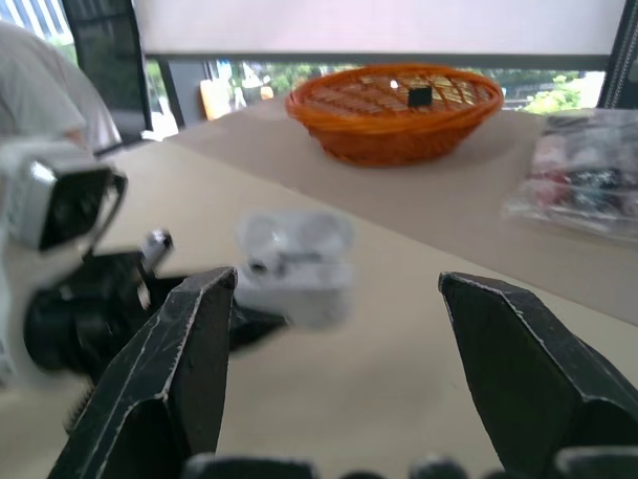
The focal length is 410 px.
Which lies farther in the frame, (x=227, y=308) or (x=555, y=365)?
(x=227, y=308)

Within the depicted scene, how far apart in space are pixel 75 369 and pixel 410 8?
83.7cm

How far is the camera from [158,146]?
661 millimetres

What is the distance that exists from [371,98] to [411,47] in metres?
0.284

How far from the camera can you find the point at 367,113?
610mm

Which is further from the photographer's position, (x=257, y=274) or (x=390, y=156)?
(x=390, y=156)

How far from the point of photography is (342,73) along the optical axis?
61.5 cm

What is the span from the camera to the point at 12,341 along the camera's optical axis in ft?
0.579

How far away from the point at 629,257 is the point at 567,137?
0.540 feet

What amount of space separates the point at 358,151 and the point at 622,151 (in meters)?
0.250

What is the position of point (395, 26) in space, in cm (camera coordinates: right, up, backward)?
(15.3, 42.6, -81.8)

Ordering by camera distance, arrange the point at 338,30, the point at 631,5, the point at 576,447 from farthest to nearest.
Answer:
the point at 338,30
the point at 631,5
the point at 576,447

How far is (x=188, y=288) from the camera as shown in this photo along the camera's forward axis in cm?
8.0

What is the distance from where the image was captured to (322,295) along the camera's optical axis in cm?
16.9

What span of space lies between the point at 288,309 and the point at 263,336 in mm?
18

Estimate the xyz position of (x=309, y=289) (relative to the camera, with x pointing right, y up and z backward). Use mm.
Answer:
(-4, -21, -169)

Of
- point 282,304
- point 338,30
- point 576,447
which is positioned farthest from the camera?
point 338,30

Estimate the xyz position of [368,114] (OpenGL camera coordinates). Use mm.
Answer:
(73, 185, -610)

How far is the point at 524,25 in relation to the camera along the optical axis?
2.276 feet

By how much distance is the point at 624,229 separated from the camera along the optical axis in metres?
0.316

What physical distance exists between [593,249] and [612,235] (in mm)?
18

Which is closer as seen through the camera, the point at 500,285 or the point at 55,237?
the point at 500,285

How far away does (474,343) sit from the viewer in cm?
8.8
